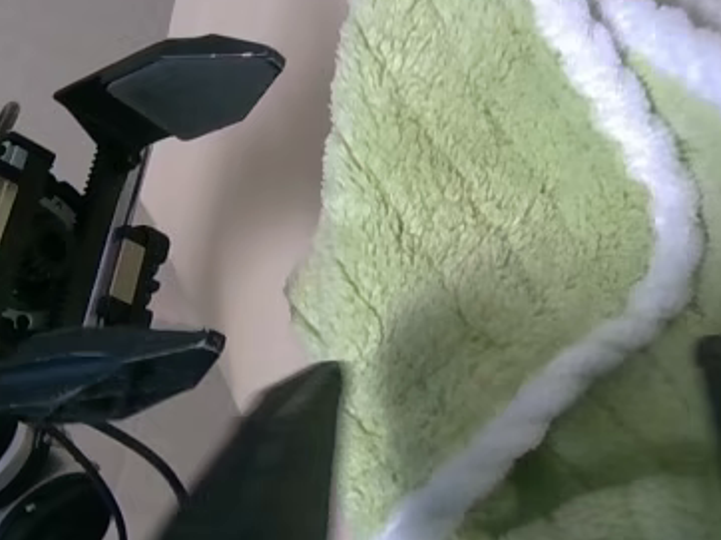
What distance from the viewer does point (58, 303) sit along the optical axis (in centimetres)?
21.7

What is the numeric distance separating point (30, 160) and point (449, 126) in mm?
118

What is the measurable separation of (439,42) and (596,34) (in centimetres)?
3.3

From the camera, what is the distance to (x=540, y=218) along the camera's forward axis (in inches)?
5.75

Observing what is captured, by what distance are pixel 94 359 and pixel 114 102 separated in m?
0.080

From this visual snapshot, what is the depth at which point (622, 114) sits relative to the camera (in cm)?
13.6

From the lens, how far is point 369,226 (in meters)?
0.166

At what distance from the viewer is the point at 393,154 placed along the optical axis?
0.163 meters

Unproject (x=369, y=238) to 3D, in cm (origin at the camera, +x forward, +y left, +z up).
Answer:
(16.6, -0.2, 0.7)

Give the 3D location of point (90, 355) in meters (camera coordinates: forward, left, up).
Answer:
(0.186, 0.062, -0.020)

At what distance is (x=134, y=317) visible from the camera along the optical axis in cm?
22.7

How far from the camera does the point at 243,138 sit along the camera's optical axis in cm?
42.1

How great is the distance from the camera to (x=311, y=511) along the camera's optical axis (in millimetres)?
103
